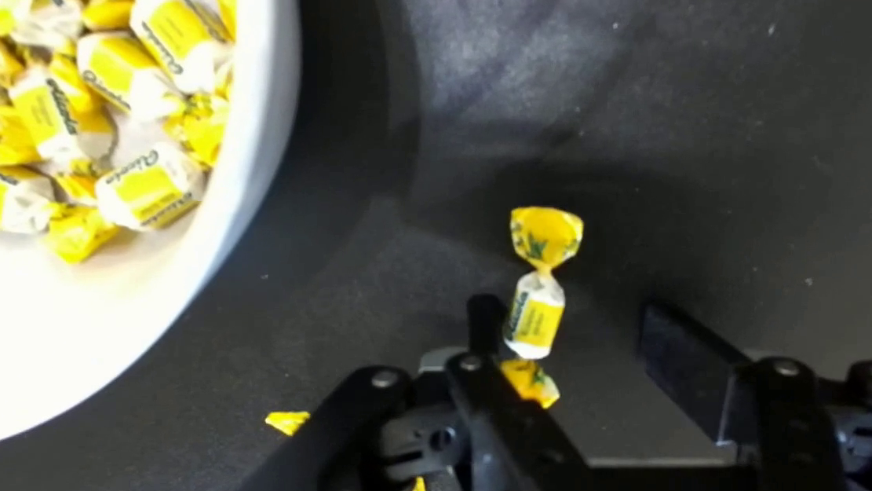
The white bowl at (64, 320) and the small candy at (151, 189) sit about 41mm from each other.
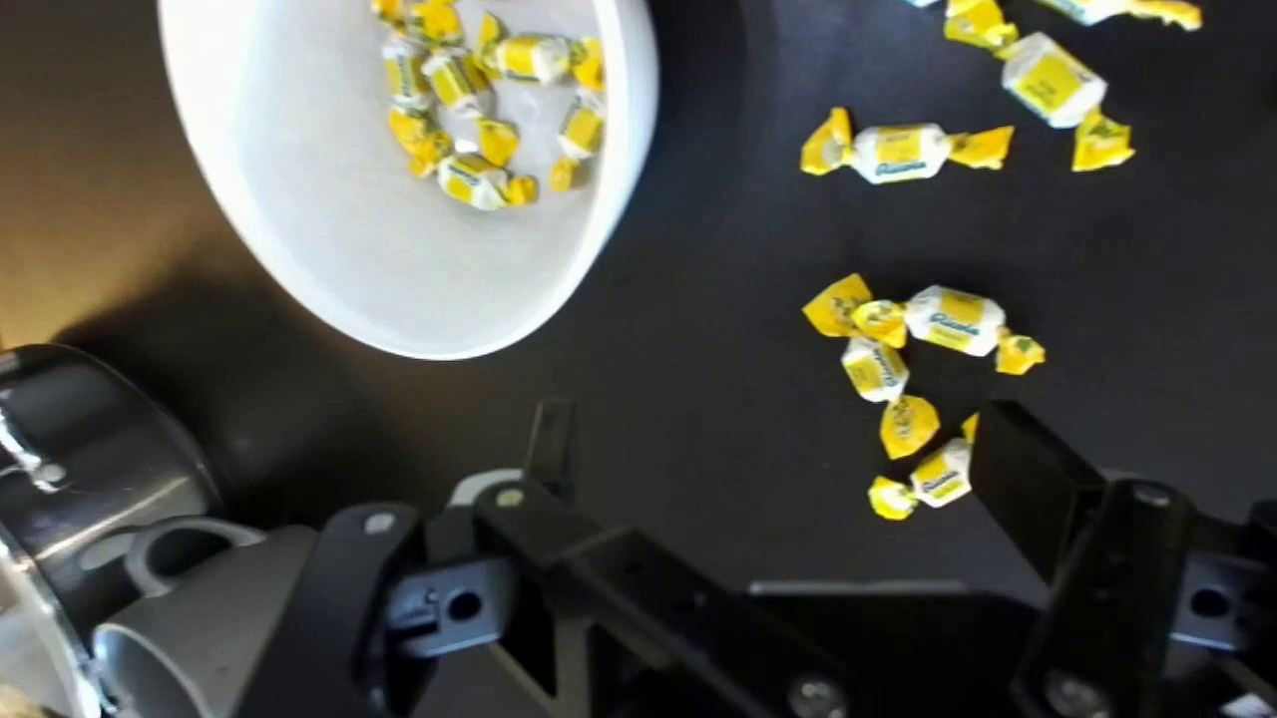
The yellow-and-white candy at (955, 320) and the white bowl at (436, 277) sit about 171mm from each other.
